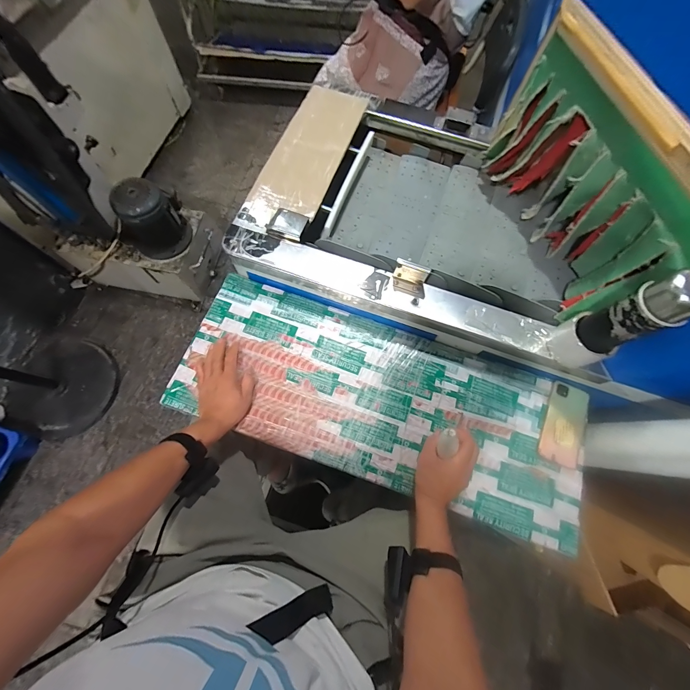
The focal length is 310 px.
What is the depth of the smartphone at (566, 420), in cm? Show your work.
Edge pixels: (573, 387), (557, 464)
Physical span across the view ~ 16.1 cm
Span in the image = sqrt((573 - 557)**2 + (464 - 387)**2) = 79 px
Depth = focal length * physical span / span in the image = 310 * 16.1 / 79 = 63.2 cm
